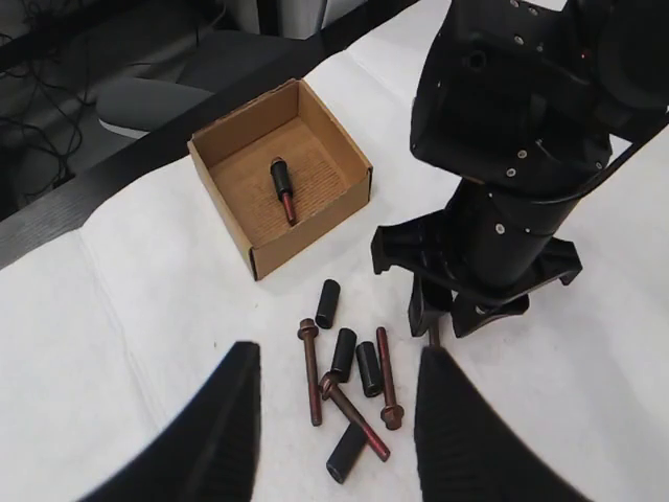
- From this photo, how wide is the cardboard box? Round it. Don't use digits.
- Fourteen centimetres.
